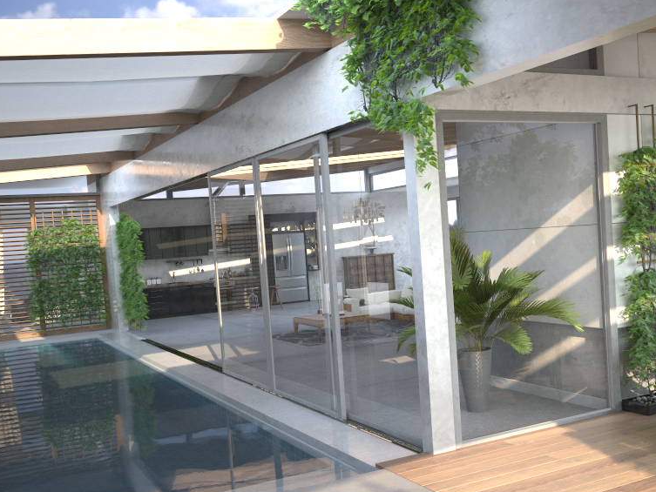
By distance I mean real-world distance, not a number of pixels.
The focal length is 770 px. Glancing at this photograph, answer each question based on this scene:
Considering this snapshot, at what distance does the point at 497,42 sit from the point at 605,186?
241 cm

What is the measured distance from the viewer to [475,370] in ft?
20.1

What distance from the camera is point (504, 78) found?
20.4 ft

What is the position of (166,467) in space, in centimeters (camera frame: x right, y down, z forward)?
(-134, 184, 645)

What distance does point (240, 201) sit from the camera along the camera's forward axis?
9.50 meters

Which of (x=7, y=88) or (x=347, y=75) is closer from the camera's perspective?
(x=347, y=75)

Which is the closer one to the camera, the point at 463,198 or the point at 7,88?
the point at 463,198

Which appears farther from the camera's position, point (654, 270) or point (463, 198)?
point (654, 270)

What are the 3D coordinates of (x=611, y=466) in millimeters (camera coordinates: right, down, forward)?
(1976, 1538, 5241)

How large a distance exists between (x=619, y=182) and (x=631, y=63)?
1.09 meters

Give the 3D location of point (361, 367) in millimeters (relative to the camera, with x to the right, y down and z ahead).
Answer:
(306, 1125, 7081)

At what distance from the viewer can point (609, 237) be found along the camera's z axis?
6.71 m

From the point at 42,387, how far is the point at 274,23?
666 cm

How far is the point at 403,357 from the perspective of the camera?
637 cm

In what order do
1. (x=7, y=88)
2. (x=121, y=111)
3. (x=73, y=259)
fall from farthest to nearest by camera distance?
(x=73, y=259) → (x=121, y=111) → (x=7, y=88)

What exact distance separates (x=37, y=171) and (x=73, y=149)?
11.5ft

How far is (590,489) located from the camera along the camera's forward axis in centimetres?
481

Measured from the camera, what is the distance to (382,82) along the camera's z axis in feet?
19.7

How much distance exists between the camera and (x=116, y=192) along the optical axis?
16.3m

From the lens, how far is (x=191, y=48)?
6.46 metres

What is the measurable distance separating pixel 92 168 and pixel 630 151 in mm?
12447

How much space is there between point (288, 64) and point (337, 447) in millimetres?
3845

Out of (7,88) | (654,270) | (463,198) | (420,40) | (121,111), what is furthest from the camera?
(121,111)
